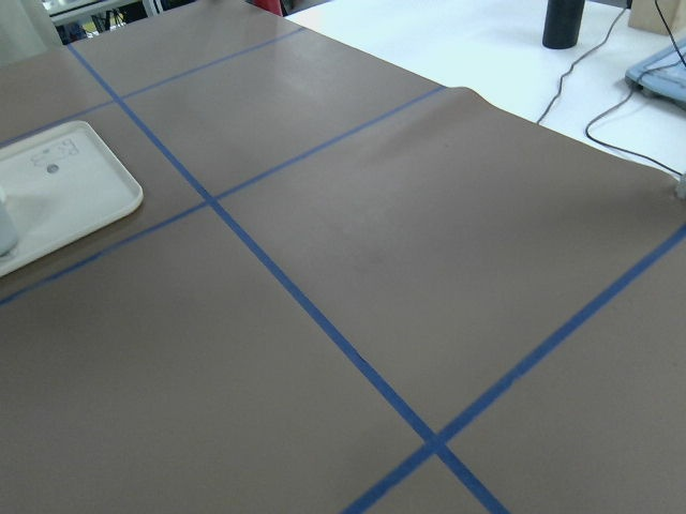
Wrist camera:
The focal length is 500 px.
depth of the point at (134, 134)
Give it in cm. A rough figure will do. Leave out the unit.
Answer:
77
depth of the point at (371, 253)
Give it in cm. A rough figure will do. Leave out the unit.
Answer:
51
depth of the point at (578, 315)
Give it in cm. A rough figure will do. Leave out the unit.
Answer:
43
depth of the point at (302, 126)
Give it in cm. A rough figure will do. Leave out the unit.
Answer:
72
